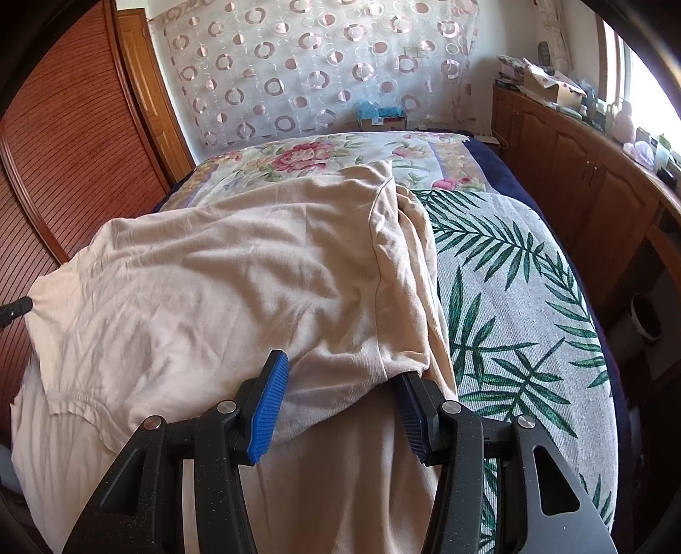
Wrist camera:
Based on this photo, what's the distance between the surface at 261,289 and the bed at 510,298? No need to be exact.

Around 16 centimetres, point to point.

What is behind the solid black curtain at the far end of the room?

The curtain there isn't solid black; it's a pale, sheer one with a pattern of rings and dots, and I can't tell what is behind it.

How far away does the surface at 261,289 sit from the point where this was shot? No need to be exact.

Around 17 centimetres.

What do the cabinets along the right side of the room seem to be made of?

Brown wood

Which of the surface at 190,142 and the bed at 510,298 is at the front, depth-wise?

Looks like the bed at 510,298.

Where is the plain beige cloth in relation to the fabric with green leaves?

The plain beige cloth is lying to the left of the leaf-patterned fabric and partly over it.

